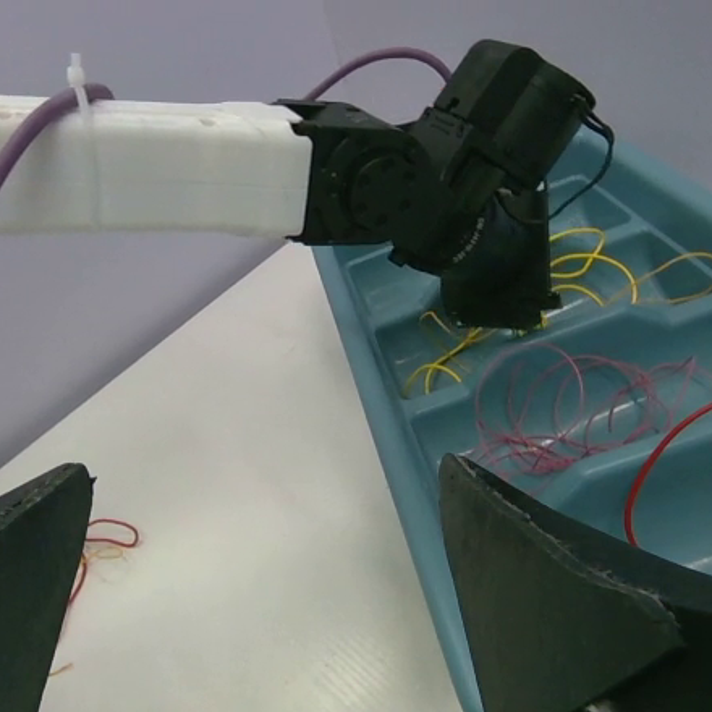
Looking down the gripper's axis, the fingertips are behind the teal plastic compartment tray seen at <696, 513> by 10 centimetres.
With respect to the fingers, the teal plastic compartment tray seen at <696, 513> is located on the right.
